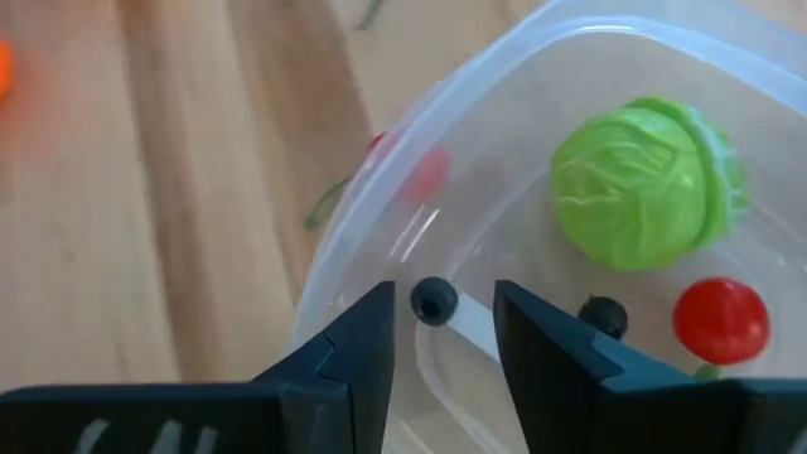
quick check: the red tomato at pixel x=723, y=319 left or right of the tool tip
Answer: right
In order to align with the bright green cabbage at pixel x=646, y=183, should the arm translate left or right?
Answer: right
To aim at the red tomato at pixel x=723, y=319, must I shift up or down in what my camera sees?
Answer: down
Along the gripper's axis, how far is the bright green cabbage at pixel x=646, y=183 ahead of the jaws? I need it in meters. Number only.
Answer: 0.018
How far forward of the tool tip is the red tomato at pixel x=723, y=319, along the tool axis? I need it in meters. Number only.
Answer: 0.012
